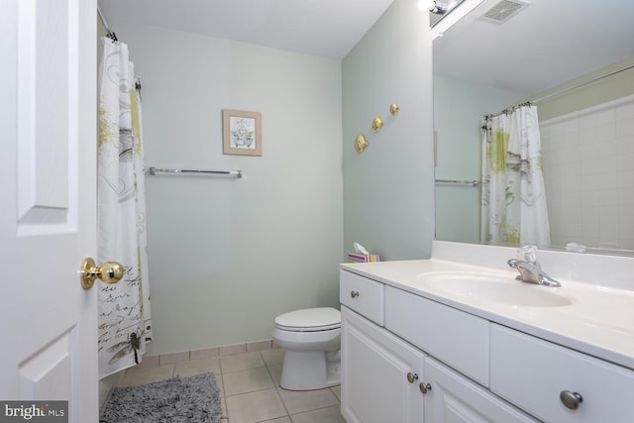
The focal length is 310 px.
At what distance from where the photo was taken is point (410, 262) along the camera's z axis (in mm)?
1482

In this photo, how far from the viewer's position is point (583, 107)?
3.29ft

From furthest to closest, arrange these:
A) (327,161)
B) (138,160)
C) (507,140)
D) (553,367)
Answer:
(327,161), (138,160), (507,140), (553,367)

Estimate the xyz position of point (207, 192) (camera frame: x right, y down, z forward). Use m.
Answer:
(-0.79, -0.14, 2.22)

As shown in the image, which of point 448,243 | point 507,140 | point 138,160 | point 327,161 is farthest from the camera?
point 327,161

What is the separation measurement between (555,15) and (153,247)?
240cm

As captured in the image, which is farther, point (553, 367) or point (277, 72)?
point (277, 72)

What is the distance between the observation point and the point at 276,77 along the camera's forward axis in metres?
2.40

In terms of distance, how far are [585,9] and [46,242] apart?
1572 millimetres

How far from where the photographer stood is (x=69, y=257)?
0.54m

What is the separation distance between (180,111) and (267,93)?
650mm

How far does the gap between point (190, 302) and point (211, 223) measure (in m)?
0.58

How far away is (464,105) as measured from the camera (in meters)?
1.44

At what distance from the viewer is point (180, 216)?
7.07 ft

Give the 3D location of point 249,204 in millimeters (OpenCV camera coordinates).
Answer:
(-512, -52, 2320)

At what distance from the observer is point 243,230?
2.30 m

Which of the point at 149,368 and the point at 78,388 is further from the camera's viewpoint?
the point at 149,368

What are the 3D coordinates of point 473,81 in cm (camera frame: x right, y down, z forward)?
(71, -59, 140)

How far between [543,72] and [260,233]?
188 cm

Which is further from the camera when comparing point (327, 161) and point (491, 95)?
point (327, 161)

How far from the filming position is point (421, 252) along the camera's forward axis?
1.68 meters

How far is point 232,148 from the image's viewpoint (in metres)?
2.27

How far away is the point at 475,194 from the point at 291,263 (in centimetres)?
146
